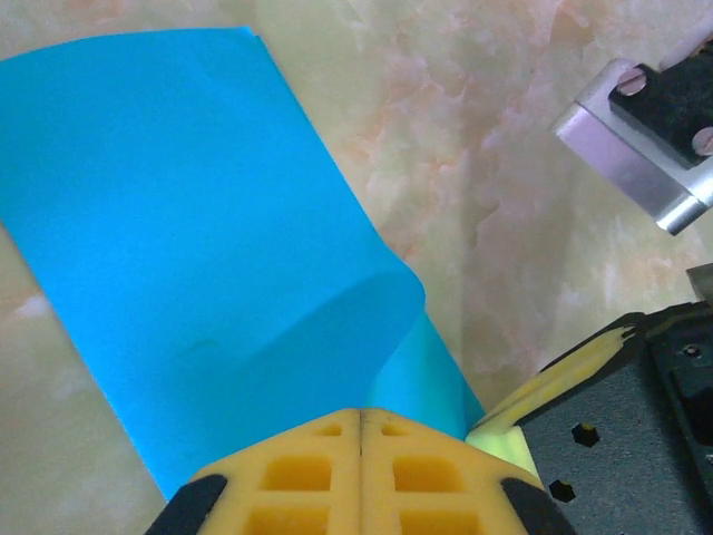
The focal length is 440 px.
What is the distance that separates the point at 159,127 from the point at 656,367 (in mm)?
151

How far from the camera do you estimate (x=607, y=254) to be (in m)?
0.213

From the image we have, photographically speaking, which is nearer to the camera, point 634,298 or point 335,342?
point 335,342

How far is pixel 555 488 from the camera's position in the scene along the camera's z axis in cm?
11.3

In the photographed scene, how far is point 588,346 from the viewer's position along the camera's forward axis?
14.1 centimetres

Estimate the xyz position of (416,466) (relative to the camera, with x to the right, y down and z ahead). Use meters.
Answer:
(0.010, 0.033, 0.071)

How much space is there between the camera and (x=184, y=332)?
0.123m

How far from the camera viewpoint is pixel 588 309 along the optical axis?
0.197 meters

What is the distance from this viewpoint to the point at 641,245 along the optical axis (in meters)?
0.227

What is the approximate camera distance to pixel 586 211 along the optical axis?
0.215 metres

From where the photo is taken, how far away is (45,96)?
0.123 m

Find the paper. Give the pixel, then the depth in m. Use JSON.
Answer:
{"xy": [189, 223], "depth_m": 0.132}

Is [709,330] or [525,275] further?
[525,275]

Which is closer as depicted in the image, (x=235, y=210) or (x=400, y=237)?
(x=235, y=210)

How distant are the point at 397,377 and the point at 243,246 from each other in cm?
6.6

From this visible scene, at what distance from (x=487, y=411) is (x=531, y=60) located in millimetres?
182

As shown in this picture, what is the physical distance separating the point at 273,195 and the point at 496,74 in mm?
138

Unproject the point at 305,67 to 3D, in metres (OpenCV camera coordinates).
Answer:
(-0.019, -0.076, 0.166)
